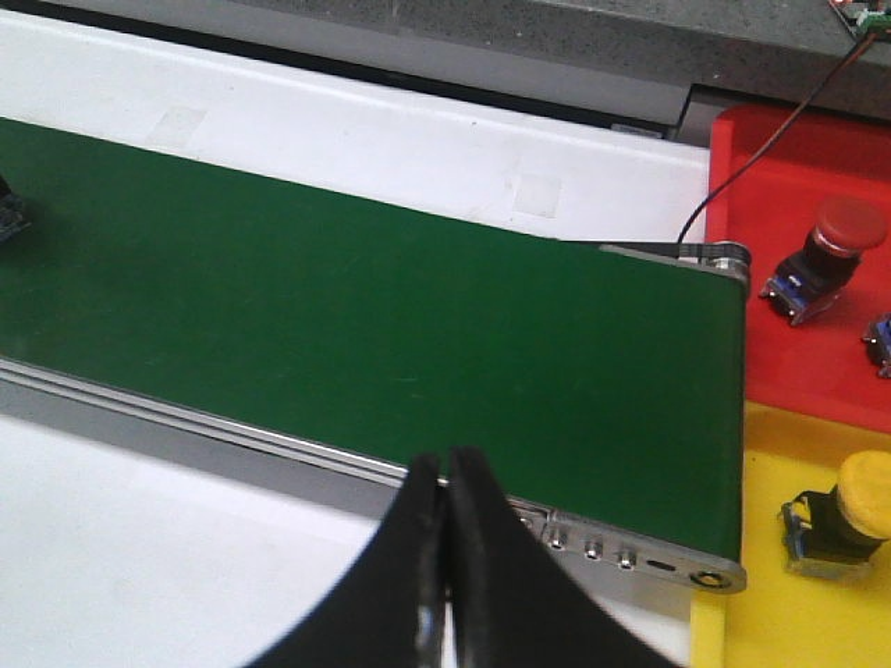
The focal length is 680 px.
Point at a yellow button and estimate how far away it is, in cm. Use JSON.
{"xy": [865, 473], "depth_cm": 28.2}
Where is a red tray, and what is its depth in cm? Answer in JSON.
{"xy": [809, 368], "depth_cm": 40.0}
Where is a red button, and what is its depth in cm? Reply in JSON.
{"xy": [852, 223], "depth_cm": 36.6}
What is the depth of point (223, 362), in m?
0.315
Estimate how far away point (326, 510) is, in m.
0.347
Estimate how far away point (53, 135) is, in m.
0.405
